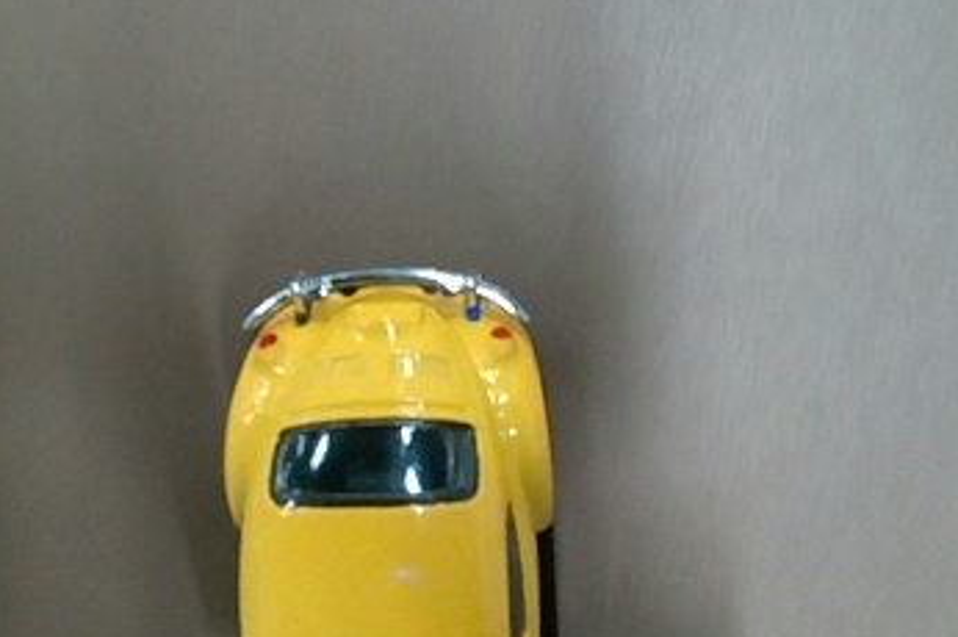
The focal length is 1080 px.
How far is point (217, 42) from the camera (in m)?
0.159
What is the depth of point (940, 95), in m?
0.154
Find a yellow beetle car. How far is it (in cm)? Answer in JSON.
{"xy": [389, 455], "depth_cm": 13.2}
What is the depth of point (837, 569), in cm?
16.1
